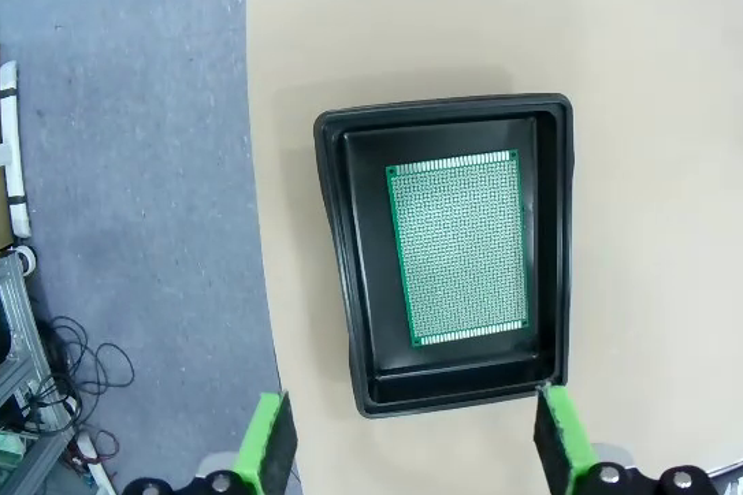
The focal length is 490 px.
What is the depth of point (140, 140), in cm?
105.7
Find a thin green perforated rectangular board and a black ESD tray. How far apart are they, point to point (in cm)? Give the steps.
Thin green perforated rectangular board: at (456, 205), depth ≈ 29.1 cm
Black ESD tray: at (397, 379), depth ≈ 31.9 cm
Offset in the image plane ≈ 11.8 cm
Depth offset = 31.9 - 29.1 = 2.8 cm
Distance = √(offset in the image plane² + depth offset²) = √(11.8² + 2.8²) = 12.1 cm
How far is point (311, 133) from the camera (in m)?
0.273
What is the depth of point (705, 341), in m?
0.352
